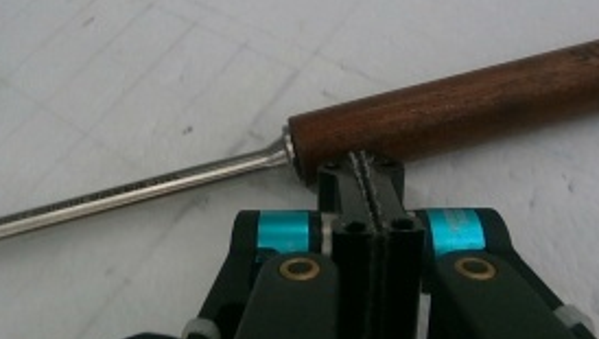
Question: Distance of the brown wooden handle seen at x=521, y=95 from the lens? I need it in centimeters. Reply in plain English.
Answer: The z-distance from the camera to the brown wooden handle seen at x=521, y=95 is 11.1 cm.

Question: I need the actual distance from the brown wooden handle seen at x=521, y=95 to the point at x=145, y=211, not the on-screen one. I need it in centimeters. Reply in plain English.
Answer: As the crow flies, the brown wooden handle seen at x=521, y=95 to the point at x=145, y=211 is 9.5 cm.

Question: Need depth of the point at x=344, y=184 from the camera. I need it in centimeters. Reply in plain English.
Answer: The camera sees the point at x=344, y=184 at a depth of 8.8 cm.

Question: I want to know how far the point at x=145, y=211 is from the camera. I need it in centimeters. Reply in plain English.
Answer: The range from the camera to the point at x=145, y=211 is 11.8 cm.

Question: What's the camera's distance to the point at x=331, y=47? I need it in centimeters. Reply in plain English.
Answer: The estimated depth of the point at x=331, y=47 from the camera is 13.8 cm.

